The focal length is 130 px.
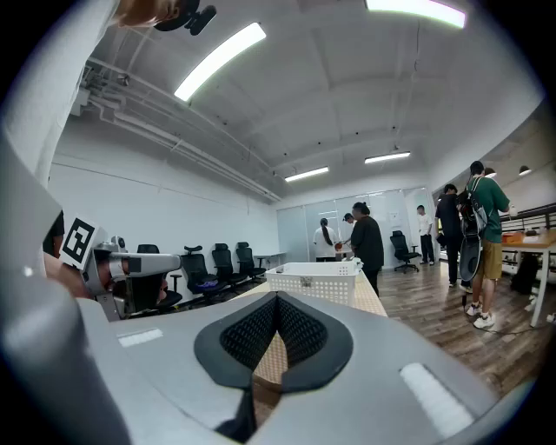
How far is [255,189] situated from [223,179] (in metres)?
0.939

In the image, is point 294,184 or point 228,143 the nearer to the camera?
point 228,143

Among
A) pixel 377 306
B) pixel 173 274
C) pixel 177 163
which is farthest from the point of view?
pixel 177 163

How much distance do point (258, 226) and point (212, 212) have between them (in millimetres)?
1619

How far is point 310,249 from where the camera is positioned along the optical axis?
4.205 meters

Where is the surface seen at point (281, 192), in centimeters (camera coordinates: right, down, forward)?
(13.4, -122.0, 491.0)

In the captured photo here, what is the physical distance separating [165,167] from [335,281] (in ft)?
9.728

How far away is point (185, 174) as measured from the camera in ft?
7.361

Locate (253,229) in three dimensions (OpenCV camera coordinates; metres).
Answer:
(-0.745, 0.133, 3.846)

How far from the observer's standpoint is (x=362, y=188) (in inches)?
141.07

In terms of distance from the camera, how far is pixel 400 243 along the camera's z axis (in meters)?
2.715

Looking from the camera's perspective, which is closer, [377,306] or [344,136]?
[377,306]

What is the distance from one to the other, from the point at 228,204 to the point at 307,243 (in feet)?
9.033

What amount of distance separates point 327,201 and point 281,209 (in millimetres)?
1678

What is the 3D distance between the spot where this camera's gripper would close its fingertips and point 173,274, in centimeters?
252.4

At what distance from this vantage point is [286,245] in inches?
182.53

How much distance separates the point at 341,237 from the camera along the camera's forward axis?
148.56 inches

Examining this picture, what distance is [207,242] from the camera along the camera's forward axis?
98.99 inches

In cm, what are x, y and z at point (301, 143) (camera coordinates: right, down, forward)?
(64.6, -222.1, 325.2)

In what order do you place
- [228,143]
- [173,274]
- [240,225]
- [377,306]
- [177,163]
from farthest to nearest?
[240,225]
[228,143]
[177,163]
[173,274]
[377,306]

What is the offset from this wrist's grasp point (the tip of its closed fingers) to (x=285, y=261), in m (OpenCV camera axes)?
(0.257, 1.257, 4.488)

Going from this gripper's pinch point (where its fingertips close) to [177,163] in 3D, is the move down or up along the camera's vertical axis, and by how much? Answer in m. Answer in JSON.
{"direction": "up", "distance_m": 1.255}

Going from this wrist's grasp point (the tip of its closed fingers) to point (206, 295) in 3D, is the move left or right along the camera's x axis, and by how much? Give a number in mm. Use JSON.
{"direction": "left", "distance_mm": 1199}

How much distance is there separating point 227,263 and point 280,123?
337.6 cm

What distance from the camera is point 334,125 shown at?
258.7 cm

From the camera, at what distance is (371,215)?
11.181 feet

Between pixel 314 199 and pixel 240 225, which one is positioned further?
pixel 314 199
